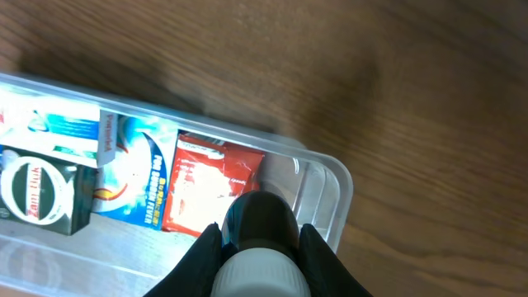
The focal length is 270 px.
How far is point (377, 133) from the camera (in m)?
0.238
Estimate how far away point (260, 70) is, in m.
0.234
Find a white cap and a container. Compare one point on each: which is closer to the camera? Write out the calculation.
White cap: pixel (259, 273), depth ~ 7.1 cm
Container: pixel (110, 261), depth ~ 27.7 cm
Depths: 7.1 < 27.7
Closer to the camera: white cap
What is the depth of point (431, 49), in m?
0.223
